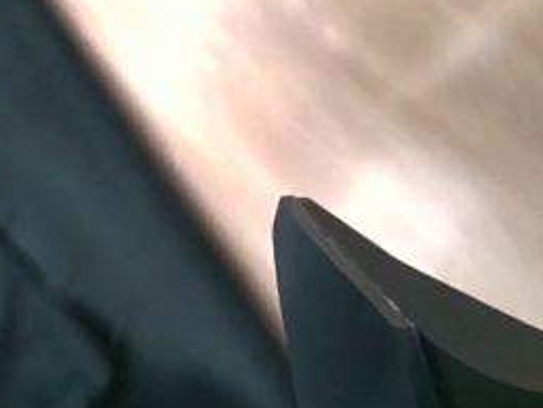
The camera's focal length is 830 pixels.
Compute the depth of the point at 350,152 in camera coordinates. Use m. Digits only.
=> 0.181
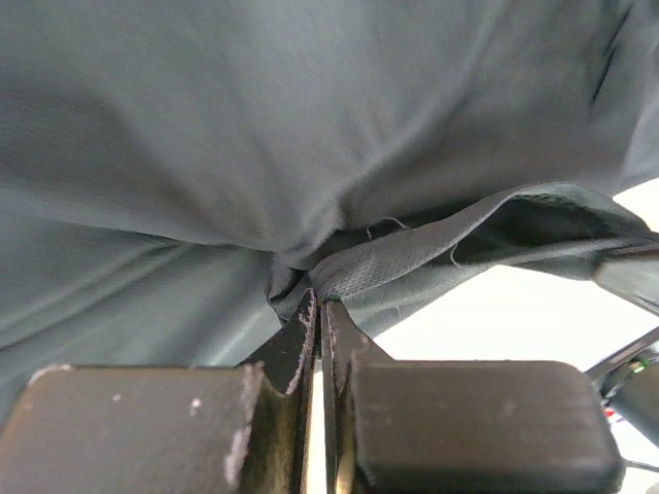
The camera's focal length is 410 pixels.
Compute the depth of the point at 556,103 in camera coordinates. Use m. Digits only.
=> 0.166
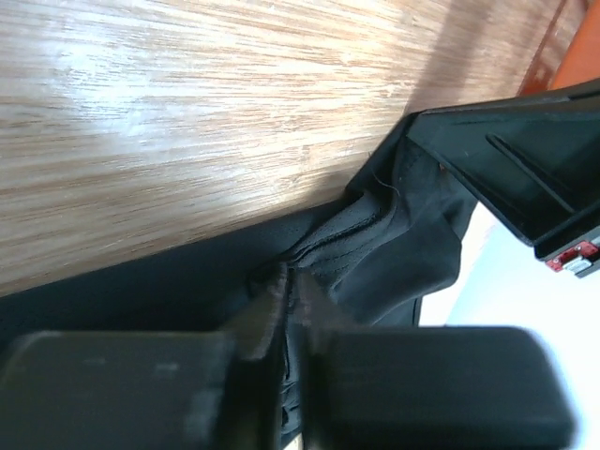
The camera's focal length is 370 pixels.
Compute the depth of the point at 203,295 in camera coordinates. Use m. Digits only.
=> 0.128
